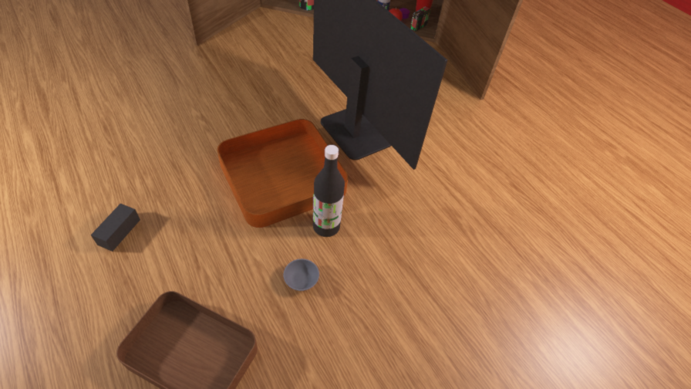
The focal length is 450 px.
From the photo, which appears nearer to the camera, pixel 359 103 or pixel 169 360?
pixel 169 360

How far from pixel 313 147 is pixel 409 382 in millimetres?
757

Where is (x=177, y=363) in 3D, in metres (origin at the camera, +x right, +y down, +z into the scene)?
(-0.369, 0.371, 0.979)

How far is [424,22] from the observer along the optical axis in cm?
188.9

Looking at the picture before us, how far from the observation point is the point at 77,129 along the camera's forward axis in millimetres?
1402

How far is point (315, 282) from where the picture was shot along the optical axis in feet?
3.607

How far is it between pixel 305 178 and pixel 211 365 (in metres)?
0.582

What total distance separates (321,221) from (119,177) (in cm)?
62.3

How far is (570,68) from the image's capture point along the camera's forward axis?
1.817 meters

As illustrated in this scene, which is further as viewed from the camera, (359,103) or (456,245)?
(359,103)

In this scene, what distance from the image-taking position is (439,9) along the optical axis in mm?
2007

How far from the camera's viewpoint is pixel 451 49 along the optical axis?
5.757ft

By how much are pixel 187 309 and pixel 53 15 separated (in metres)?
1.459

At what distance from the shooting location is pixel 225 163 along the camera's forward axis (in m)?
1.355

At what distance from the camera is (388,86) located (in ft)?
3.969

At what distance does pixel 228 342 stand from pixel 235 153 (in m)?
0.598

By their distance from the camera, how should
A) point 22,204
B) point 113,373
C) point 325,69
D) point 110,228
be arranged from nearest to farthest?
point 113,373 → point 110,228 → point 22,204 → point 325,69

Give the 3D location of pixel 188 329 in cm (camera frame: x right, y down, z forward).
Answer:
(-36.2, 31.2, 102.7)

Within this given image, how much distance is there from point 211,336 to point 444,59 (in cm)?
81.8

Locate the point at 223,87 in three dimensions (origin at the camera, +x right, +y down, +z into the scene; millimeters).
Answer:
(-434, -379, 1581)

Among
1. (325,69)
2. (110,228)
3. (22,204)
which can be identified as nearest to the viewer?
(110,228)

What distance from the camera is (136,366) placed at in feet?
3.179

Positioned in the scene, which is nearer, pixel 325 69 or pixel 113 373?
pixel 113 373
